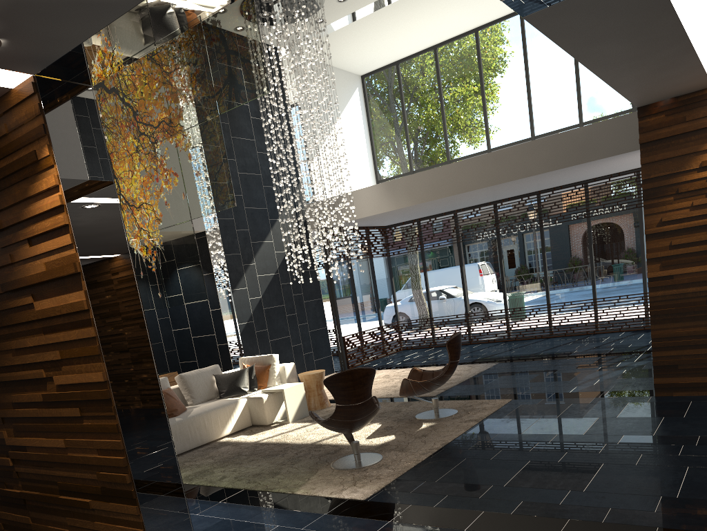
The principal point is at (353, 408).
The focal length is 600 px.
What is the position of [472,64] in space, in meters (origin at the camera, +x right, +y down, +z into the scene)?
(2.28, -6.58, 11.40)

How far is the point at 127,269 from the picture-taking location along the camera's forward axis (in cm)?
323

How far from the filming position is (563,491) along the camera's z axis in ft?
13.4

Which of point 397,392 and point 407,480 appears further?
point 397,392

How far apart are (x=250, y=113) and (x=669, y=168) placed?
277 inches

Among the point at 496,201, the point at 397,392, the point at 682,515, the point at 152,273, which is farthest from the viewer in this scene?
the point at 496,201

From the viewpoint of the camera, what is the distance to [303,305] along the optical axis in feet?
36.4

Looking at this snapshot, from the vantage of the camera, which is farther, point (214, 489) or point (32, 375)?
point (214, 489)

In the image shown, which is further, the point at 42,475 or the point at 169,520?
the point at 42,475

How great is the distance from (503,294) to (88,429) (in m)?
10.2

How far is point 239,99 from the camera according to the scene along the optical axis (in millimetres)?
3705

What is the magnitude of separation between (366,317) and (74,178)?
993cm

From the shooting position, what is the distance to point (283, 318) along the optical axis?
1063 cm

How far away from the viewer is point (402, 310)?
536 inches

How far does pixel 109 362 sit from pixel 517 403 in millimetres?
4883

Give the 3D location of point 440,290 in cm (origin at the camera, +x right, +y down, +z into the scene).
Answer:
(190, -258, 1295)

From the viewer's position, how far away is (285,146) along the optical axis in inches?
423

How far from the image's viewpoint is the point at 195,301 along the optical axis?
4395mm

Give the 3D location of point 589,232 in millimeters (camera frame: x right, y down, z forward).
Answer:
(4350, -3234, 10951)

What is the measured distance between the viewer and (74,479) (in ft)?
11.8

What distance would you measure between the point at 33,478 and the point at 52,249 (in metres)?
1.59

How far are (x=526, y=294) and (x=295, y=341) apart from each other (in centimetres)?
476

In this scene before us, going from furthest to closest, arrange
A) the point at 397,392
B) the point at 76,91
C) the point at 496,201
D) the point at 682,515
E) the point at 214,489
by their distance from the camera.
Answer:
the point at 496,201 → the point at 397,392 → the point at 214,489 → the point at 682,515 → the point at 76,91
